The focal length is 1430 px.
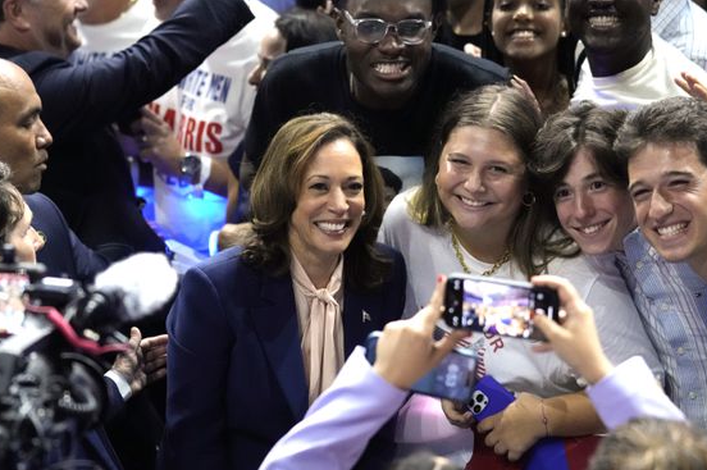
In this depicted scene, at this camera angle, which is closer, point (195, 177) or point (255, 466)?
point (255, 466)

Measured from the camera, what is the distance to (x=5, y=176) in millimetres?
3591

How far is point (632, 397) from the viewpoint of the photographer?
2.56 metres

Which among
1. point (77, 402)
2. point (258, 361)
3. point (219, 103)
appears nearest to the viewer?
point (77, 402)

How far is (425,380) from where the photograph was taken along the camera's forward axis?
9.16ft

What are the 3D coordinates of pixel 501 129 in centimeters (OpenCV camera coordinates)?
(39, -28, 379)

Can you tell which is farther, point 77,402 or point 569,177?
point 569,177

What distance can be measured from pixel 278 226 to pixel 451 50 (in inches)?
44.3

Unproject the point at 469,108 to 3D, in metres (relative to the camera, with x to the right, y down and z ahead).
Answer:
(0.31, -0.34, 3.85)

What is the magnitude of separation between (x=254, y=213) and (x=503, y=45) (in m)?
1.41

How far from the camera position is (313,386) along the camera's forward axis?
3.59m

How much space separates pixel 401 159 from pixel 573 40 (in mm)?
899

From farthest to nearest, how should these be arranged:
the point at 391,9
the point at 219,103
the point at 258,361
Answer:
the point at 219,103
the point at 391,9
the point at 258,361

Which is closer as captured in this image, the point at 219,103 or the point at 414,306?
the point at 414,306

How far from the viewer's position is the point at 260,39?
5.31 metres

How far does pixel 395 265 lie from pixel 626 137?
69 centimetres

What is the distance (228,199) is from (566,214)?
1.75 m

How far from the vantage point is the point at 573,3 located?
14.7ft

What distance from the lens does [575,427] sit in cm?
356

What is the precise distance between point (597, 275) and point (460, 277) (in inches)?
44.2

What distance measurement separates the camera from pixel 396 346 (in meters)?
2.66

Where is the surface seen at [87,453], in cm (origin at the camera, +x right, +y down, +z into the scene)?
(-62, 51, 339)

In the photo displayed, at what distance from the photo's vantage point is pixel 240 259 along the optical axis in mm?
3629
